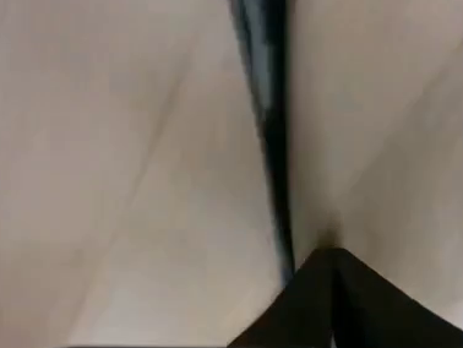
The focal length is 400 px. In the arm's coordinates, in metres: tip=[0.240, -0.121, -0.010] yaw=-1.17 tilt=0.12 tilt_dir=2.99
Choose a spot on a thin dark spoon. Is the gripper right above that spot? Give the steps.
Thin dark spoon: at (271, 121)
Where the gripper would land: (325, 261)
Gap right in the image ≈ -0.013 m
Gap up in the image ≈ 0.040 m
Image right, in the arm's axes = (cos(yaw), sin(yaw)) = (cos(-1.17), sin(-1.17)) = (0.390, -0.921)
Image up, in the arm's axes = (-sin(yaw), cos(yaw)) = (0.921, 0.390)
Move = gap right * image right + gap up * image up = -0.013 * (0.390, -0.921) + 0.040 * (0.921, 0.390) = (0.032, 0.028) m
Target = tip + move = (0.240, -0.121) + (0.032, 0.028) = (0.272, -0.093) m
Distance to move = sqrt(0.032^2 + 0.028^2) = 0.043 m
Lined up (within 0.02 m)? 0.043 >= 0.02, so no
